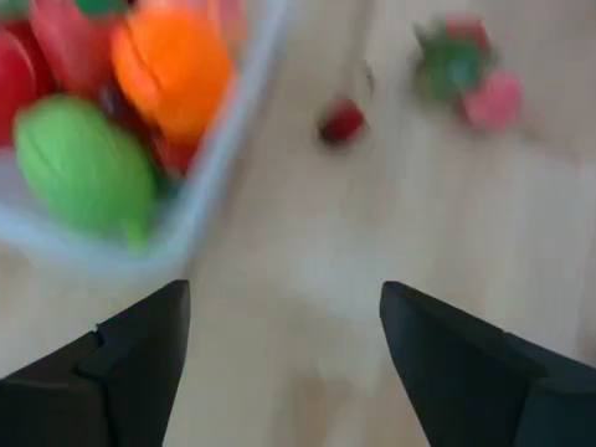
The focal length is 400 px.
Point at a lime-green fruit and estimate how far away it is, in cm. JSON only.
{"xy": [87, 168], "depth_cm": 16.1}
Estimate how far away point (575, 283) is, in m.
0.20
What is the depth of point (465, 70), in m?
0.20
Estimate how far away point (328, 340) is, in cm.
19.8
